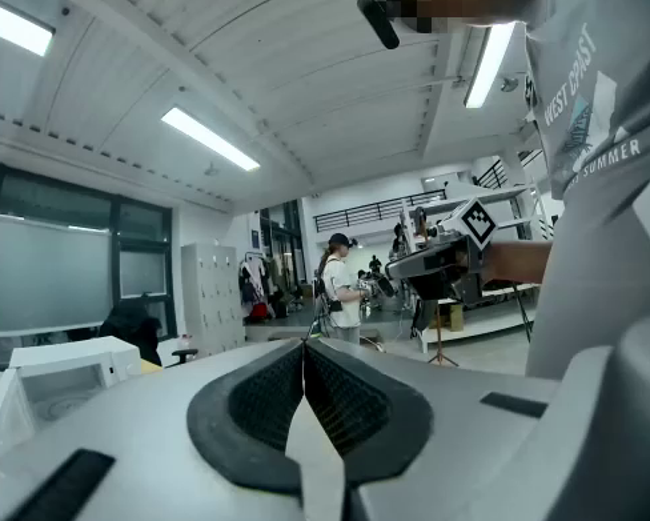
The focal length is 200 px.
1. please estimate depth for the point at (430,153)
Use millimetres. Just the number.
2805
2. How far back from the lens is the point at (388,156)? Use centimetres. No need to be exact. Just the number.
300
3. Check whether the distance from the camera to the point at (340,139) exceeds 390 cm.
no
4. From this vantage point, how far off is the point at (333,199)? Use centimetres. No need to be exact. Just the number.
526
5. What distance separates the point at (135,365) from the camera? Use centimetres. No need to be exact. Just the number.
48
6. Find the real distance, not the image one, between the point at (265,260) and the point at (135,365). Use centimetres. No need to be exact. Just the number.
392
